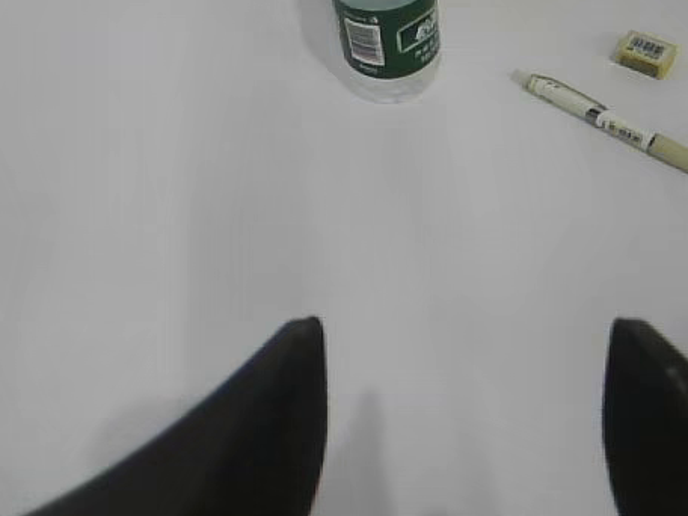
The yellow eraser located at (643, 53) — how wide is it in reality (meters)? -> Approximately 0.024m.
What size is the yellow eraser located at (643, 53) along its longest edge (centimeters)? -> It comes to about 3.5cm.
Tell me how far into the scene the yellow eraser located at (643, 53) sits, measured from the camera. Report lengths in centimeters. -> Close to 45.5cm.
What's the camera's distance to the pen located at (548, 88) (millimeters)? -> 450mm, roughly.
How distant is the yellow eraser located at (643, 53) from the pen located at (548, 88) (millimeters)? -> They're about 63mm apart.
